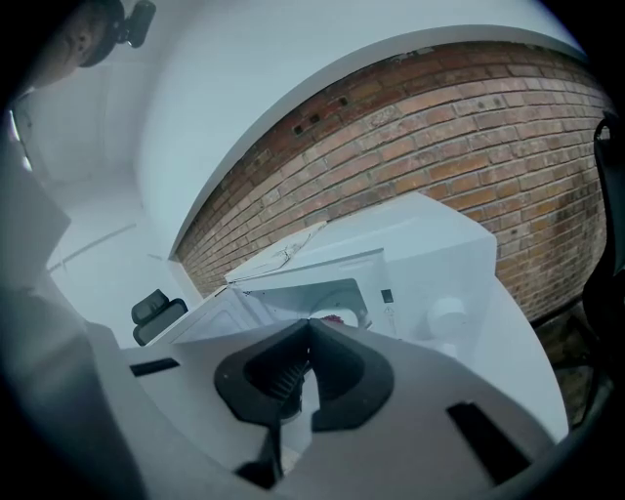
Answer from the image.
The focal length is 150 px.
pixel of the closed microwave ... Not in this picture.
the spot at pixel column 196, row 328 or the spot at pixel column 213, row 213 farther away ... The spot at pixel column 213, row 213.
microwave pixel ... column 431, row 254
